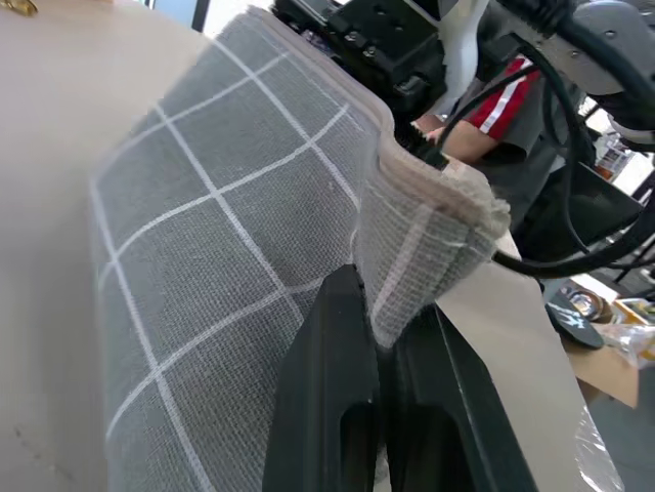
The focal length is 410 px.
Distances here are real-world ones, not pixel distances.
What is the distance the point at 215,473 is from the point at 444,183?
7.2 cm

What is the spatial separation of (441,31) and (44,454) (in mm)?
185

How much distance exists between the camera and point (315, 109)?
132 mm

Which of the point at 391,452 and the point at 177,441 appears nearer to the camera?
the point at 391,452

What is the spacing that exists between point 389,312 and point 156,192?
0.11 metres

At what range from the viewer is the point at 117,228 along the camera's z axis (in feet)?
0.46

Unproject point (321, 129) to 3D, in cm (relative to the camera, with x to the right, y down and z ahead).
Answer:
(-0.2, -3.7, 12.7)

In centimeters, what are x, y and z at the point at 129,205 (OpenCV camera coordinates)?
(-7.2, -1.5, 14.5)

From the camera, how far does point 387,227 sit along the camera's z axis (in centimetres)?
6.3

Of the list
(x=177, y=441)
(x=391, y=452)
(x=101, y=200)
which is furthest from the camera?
(x=101, y=200)

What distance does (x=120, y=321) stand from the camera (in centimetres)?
11.7

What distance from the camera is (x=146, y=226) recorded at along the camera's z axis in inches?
5.18

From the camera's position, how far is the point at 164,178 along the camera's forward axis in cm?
14.5

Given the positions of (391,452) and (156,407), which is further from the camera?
(156,407)

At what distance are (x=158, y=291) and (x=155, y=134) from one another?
79 mm

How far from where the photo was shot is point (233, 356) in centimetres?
9.3

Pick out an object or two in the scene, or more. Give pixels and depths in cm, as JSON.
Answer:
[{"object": "grey plaid pouch", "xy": [235, 255], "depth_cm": 11.1}]

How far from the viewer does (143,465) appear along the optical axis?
0.09 m
